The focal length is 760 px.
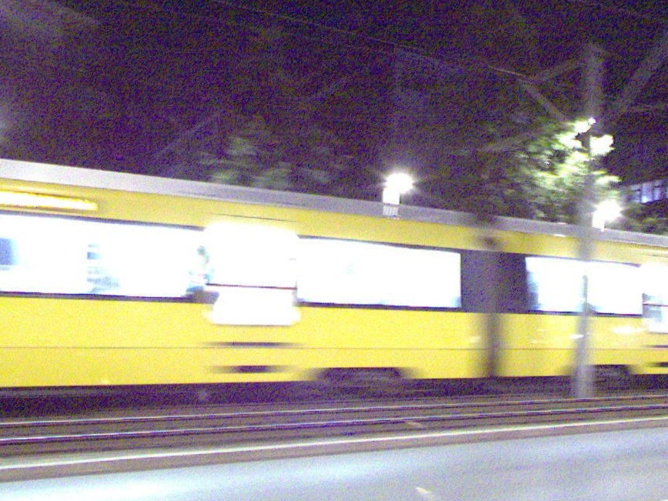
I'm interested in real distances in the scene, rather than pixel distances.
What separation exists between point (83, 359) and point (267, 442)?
15.4ft

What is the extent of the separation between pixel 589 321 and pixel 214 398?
9.10 m

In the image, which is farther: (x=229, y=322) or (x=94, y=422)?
(x=229, y=322)

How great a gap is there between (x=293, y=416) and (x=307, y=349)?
221 cm

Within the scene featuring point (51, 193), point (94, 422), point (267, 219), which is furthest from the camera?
point (267, 219)

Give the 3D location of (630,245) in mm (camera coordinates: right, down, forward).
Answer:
(6979, -84, 18574)

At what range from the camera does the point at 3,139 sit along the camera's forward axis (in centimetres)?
4451

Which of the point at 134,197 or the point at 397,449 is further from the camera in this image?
the point at 134,197

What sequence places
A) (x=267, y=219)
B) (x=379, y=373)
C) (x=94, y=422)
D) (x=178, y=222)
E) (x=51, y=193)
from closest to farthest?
(x=94, y=422), (x=51, y=193), (x=178, y=222), (x=267, y=219), (x=379, y=373)

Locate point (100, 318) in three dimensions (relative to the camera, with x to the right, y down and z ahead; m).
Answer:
(-3.63, 1.01, 11.49)

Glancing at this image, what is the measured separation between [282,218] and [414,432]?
547cm

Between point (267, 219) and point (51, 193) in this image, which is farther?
point (267, 219)

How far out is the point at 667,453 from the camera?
877cm

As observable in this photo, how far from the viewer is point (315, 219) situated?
13845mm

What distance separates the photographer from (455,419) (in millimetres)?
11305

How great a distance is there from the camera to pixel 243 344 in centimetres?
1278

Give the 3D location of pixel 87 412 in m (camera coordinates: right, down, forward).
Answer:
(-3.82, 2.39, 11.32)

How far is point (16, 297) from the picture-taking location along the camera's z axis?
10845 mm

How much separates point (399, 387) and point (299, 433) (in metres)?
6.08

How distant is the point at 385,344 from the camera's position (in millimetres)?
14408

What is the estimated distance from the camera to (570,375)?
1655 cm

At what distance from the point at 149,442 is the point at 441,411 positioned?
15.0 feet

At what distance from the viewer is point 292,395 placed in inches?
612
